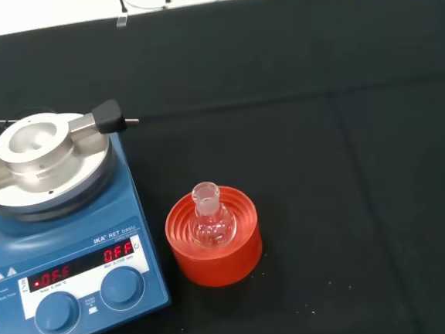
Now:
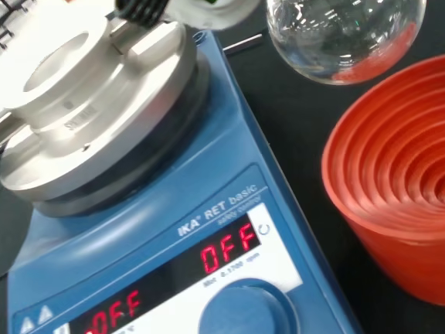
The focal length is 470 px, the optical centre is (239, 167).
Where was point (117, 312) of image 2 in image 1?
[56, 274]
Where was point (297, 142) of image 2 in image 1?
[152, 199]
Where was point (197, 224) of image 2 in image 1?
[104, 239]
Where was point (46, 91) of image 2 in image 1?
[33, 158]
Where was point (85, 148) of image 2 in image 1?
[49, 192]
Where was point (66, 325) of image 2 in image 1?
[25, 278]
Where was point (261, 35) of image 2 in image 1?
[138, 120]
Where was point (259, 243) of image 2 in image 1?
[133, 252]
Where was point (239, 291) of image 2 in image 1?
[121, 270]
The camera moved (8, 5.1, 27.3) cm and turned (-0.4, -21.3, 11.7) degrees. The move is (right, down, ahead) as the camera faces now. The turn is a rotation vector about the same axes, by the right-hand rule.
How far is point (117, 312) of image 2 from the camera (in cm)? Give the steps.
Same point in image 1: (56, 274)
Lens distortion: small
Corrected for the turn = (56, 274) rotated by (0.4, 21.3, -11.7) degrees = (261, 280)
Shift in x = 261 - 117 = 144 px
Pixels from centre = 261 - 239 = 22 px
Depth = (focal length * move right - pixels from centre * move ahead) / shift = (470 * 8 - 22 * 27.3) / 144 = (3760 - 600.6) / 144 = 3159.4 / 144 = 21.9 cm
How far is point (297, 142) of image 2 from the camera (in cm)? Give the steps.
Same point in image 1: (152, 199)
Lens distortion: small
Corrected for the turn = (152, 199) rotated by (0.4, 21.3, -11.7) degrees = (336, 195)
Shift in y = 195 - 142 = 53 px
Pixels from centre = 195 - 167 = 28 px
Depth = (focal length * move down - pixels from centre * move ahead) / shift = (470 * 5.1 - 28 * 27.3) / 53 = (2397 - 764.4) / 53 = 1632.6 / 53 = 30.8 cm
